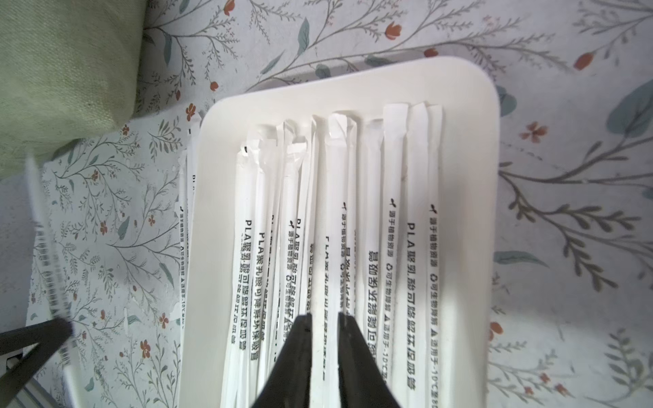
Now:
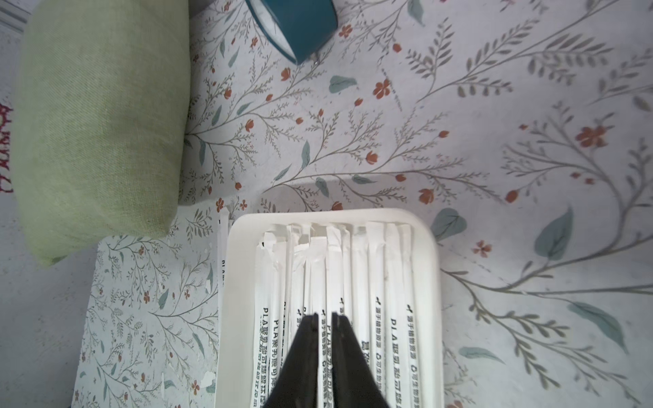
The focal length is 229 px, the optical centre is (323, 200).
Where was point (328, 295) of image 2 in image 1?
[327, 201]
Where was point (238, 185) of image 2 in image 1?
[214, 84]
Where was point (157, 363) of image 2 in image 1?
[119, 299]
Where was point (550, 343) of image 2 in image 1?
[611, 238]
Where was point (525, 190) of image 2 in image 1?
[603, 52]
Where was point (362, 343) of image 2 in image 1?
[370, 253]
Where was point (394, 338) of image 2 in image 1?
[410, 244]
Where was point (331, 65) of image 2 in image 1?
out of view
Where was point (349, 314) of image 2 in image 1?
[353, 221]
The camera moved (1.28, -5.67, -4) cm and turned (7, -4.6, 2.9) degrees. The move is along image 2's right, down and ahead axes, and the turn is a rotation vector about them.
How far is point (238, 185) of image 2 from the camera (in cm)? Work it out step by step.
Same point in image 1: (214, 84)
Lens distortion: small, but non-square pixels can throw off triangulation
Estimated depth ≈ 29.1 cm
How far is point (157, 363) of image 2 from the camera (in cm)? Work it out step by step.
Same point in image 1: (119, 299)
Lens distortion: small, but non-square pixels can throw off triangulation
Estimated depth ≈ 32.7 cm
